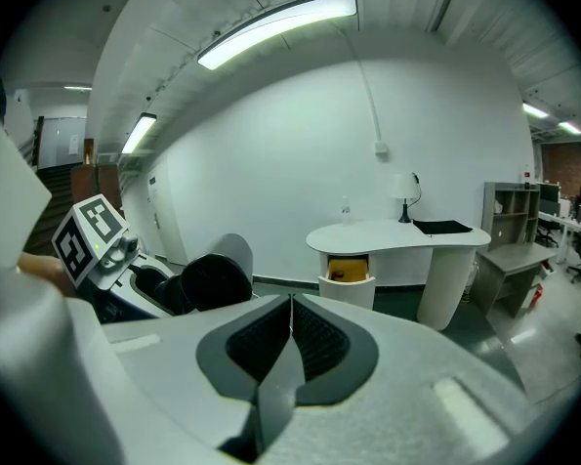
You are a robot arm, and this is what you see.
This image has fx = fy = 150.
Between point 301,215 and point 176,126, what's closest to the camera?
point 301,215

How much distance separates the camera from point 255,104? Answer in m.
1.16

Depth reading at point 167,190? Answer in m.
2.12

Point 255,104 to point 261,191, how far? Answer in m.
0.91

